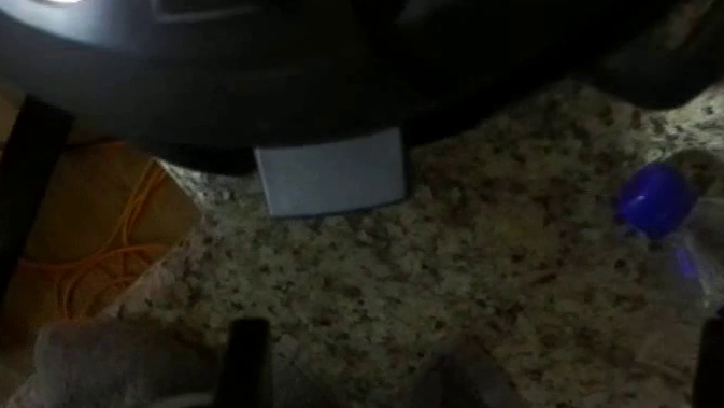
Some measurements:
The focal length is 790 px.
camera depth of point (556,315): 0.426 m
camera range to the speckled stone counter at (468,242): 0.423 m
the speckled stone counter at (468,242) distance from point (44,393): 0.249 m
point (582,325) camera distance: 0.426 m
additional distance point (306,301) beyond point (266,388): 0.295 m
